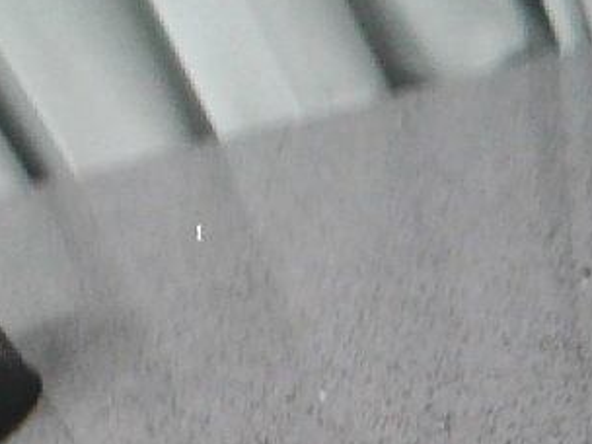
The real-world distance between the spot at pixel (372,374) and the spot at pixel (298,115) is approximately 30.1 cm.
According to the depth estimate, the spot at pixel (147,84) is 68.4 cm from the camera.
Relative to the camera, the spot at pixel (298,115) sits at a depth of 66.0 cm.
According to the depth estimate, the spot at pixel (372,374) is 39.3 cm from the camera.
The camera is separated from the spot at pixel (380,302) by 43.7 cm.
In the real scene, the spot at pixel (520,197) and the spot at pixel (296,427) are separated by 17.2 cm, point to point.
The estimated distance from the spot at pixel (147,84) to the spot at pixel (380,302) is 31.4 cm.
